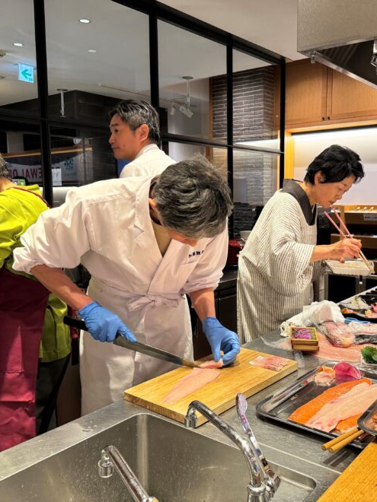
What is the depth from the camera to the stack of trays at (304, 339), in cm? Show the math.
Edge pixels: (289, 339), (318, 339)
Actual size across the view ≈ 9.9 cm
Size in pixels = 318 - 289 = 29 px
Focal length ≈ 460 px
Distance = focal length * actual size / size in pixels = 460 * 9.9 / 29 = 157.0 cm
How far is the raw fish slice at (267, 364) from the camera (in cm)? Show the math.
Edge pixels: (252, 359), (286, 366)
Actual size across the view ≈ 10.9 cm
Size in pixels = sqrt((286 - 252)^2 + (366 - 359)^2) = 35 px
Distance = focal length * actual size / size in pixels = 460 * 10.9 / 35 = 143.3 cm
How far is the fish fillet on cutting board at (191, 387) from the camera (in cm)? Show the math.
Edge pixels: (165, 403), (219, 369)
Actual size across the view ≈ 18.2 cm
Size in pixels = sqrt((219 - 165)^2 + (403 - 369)^2) = 64 px
Distance = focal length * actual size / size in pixels = 460 * 18.2 / 64 = 130.8 cm
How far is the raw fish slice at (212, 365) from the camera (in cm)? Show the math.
Edge pixels: (199, 365), (222, 365)
Actual size across the view ≈ 7.5 cm
Size in pixels = 222 - 199 = 23 px
Distance = focal length * actual size / size in pixels = 460 * 7.5 / 23 = 150.0 cm
